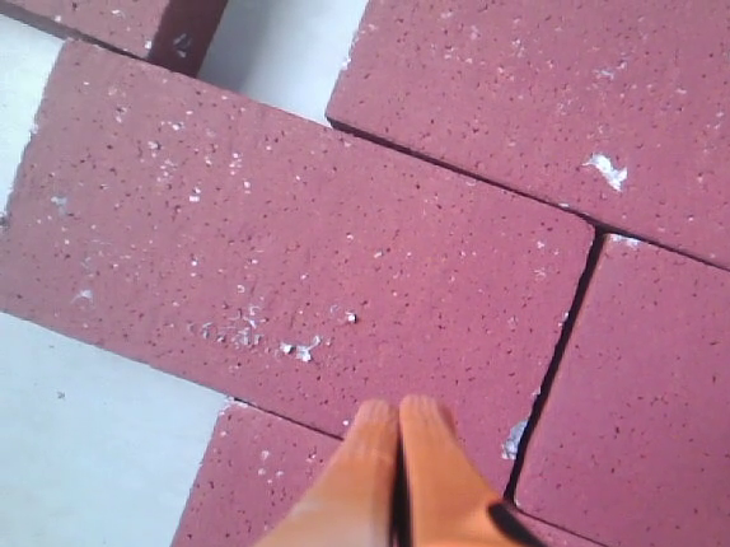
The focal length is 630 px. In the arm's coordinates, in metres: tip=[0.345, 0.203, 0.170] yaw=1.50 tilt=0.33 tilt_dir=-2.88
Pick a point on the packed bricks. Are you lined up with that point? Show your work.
Packed bricks: at (294, 243)
Spot straight below the gripper: (435, 342)
Offset right in the image ≈ -0.060 m
Offset up in the image ≈ 0.039 m
Image right, in the arm's axes = (cos(yaw), sin(yaw)) = (cos(1.50), sin(1.50)) = (0.071, 0.997)
Image up, in the arm's axes = (-sin(yaw), cos(yaw)) = (-0.997, 0.071)
Move = offset right · image right + offset up · image up = -0.060 · (0.071, 0.997) + 0.039 · (-0.997, 0.071) = (-0.043, -0.057) m
Goal = tip + move = (0.345, 0.203) + (-0.043, -0.057) = (0.302, 0.146) m
Length of the move = √((-0.043)² + (-0.057)²) = 0.071 m
Lined up (within 0.02 m)? 0.071 ≥ 0.02, so no
